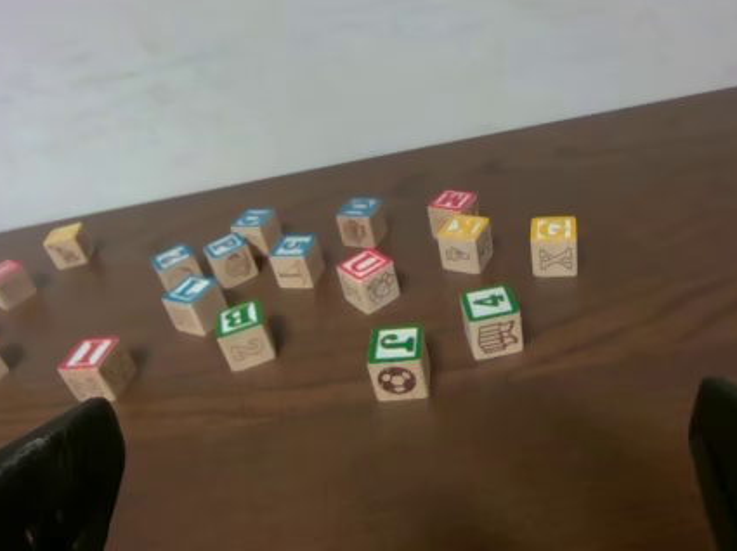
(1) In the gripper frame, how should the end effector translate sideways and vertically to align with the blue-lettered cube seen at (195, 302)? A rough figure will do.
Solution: 14 centimeters to the left, then 13 centimeters down
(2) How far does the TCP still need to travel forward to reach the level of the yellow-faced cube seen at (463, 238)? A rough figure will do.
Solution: 29 centimeters
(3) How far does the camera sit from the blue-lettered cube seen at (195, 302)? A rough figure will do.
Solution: 39 centimeters
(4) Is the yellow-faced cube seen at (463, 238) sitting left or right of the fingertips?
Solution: right
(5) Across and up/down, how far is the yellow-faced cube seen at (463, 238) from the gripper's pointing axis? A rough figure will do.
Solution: 5 centimeters to the right, then 9 centimeters down
